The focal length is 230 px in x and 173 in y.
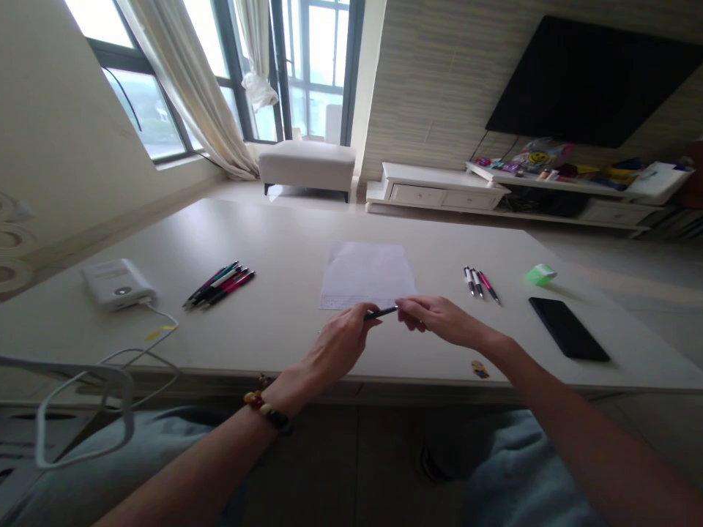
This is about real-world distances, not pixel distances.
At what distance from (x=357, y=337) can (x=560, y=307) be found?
1.602 ft

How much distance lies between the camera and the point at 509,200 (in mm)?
1732

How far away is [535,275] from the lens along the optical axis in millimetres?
552

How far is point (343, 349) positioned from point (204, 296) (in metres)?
0.31

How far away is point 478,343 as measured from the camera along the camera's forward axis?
0.824 feet

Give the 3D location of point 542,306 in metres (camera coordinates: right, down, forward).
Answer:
(0.421, 0.127, 0.484)

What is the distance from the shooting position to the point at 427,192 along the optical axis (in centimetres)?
157.5

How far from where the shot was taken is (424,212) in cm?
192.0

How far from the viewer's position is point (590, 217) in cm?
181.7

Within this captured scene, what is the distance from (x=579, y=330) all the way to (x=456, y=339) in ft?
1.26

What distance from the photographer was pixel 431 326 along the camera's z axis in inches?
10.74

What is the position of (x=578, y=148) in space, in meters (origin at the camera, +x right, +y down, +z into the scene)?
(1.747, -1.172, 1.632)

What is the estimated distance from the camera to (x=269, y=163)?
1597 millimetres

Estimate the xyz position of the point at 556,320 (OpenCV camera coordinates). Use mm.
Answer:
(423, 157, 453)

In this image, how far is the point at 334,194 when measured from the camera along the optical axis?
200.0cm

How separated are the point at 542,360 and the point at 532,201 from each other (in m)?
1.99
